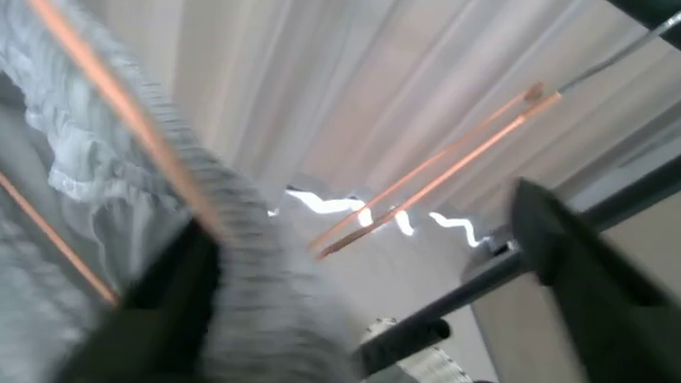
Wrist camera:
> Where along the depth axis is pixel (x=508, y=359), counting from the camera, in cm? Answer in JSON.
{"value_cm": 141.9}
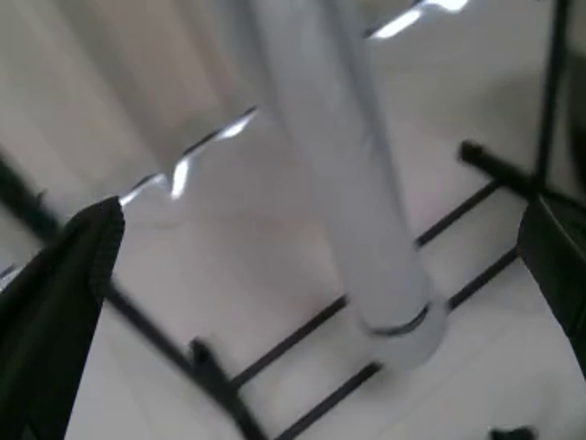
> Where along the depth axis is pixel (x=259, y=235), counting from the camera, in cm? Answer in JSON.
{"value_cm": 120.3}
